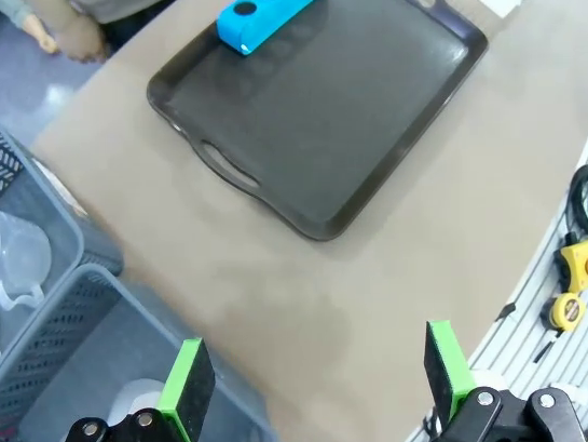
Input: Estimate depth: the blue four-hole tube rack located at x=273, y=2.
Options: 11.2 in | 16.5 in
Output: 16.5 in
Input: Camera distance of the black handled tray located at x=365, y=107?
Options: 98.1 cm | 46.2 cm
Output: 46.2 cm
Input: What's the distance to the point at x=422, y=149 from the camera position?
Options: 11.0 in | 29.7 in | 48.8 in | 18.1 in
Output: 18.1 in
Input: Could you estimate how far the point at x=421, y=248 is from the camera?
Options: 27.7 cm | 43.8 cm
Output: 43.8 cm
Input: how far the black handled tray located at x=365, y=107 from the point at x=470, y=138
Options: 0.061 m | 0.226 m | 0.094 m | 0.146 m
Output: 0.146 m
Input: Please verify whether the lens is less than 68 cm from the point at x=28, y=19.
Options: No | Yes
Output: No
